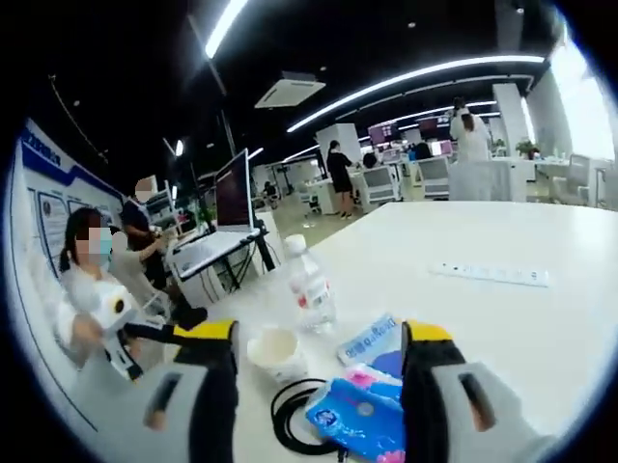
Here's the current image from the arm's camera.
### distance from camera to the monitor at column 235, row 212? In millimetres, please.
~623mm

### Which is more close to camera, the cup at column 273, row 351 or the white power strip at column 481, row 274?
the cup

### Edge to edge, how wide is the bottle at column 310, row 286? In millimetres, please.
~57mm

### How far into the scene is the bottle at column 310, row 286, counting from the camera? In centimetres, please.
~29.6cm

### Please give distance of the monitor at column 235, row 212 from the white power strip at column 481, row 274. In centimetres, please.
~70.3cm

